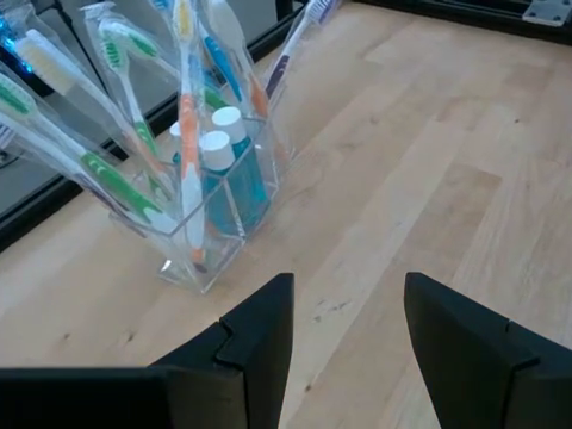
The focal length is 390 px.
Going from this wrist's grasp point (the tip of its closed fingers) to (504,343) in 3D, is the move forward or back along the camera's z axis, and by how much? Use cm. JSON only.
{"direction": "back", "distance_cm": 4.6}

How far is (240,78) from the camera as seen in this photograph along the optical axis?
0.913ft

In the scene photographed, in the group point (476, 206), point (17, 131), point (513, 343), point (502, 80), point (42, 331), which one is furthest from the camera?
point (502, 80)

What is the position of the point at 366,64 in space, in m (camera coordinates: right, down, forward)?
(0.106, -0.195, 0.500)

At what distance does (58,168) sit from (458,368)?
23.9 centimetres

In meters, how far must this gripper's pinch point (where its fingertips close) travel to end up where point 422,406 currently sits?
0.178

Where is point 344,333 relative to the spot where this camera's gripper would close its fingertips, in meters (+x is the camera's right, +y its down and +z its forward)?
(0.025, 0.065, 0.166)

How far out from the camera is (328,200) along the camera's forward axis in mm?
357

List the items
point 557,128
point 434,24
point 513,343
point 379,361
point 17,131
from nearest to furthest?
point 513,343 → point 17,131 → point 379,361 → point 557,128 → point 434,24

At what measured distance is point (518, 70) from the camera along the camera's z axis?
0.455 metres

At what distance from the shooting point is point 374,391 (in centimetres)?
24.7

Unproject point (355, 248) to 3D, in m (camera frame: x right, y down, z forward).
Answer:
(0.058, 0.028, 0.320)

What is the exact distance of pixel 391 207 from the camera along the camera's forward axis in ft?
1.125

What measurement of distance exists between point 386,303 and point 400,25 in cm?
44.7

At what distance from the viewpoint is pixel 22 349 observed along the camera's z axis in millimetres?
297

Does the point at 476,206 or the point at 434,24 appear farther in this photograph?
the point at 434,24

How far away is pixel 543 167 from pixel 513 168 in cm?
2.9

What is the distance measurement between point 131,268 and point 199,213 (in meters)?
0.100

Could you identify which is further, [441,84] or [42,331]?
[441,84]

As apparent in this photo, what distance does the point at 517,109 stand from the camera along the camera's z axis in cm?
41.0

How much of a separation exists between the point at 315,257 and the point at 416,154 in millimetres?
159

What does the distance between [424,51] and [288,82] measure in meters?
0.188

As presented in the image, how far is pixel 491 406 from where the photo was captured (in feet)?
0.202

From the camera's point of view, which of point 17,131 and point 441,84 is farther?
point 441,84

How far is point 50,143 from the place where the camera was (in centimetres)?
22.7

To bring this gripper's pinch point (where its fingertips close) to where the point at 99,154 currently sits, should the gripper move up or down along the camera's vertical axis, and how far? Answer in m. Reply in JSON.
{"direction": "up", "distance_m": 0.057}

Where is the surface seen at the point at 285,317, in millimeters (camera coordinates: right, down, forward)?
(0, 23, 88)
